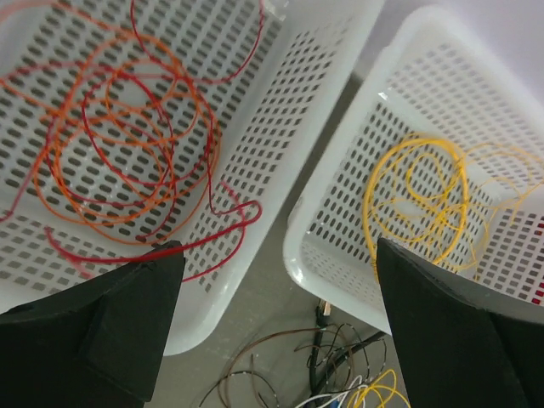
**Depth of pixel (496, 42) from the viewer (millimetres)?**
about 286 millimetres

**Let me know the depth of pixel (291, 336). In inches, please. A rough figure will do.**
about 15 inches

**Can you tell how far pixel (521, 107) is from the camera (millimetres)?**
about 327 millimetres

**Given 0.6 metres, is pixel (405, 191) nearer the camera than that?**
yes

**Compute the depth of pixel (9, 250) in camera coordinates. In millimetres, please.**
about 227 millimetres

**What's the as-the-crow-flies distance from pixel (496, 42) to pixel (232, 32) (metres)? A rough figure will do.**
about 0.24 metres

